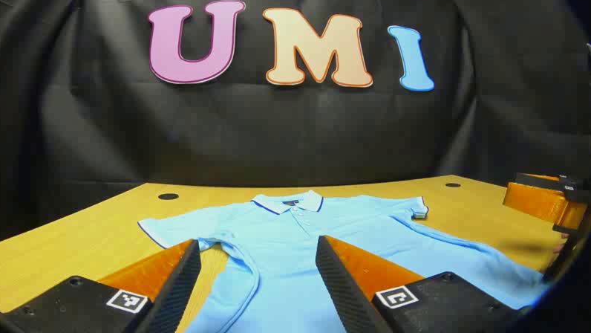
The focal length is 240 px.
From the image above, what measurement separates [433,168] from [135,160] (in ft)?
3.356

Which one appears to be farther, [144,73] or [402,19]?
[402,19]

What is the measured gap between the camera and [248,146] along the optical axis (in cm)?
66.0

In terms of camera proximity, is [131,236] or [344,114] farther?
[344,114]

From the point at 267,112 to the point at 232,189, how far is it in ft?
0.891

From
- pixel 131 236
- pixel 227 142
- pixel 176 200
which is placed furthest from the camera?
pixel 227 142

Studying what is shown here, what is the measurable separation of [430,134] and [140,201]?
3.067 ft

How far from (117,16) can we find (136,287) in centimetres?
92.3

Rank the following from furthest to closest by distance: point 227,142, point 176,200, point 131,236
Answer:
point 227,142 > point 176,200 > point 131,236

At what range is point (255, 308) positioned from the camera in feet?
0.590

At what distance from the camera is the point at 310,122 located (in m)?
0.679

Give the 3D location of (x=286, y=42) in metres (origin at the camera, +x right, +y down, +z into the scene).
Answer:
(-0.015, -0.417, 0.624)

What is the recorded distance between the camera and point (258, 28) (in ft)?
1.970

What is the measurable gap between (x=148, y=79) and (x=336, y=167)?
0.649 m

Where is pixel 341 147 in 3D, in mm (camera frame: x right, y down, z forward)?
(142, -63, 712)

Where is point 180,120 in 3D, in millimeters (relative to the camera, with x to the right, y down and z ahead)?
(-326, -147, 604)

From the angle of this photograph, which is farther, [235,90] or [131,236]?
[235,90]

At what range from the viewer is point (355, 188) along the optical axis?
688mm

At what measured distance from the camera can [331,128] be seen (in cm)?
69.4

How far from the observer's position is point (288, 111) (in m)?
0.661

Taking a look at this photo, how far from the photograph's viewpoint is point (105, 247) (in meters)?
0.240

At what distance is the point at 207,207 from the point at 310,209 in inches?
8.34

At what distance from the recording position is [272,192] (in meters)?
0.663
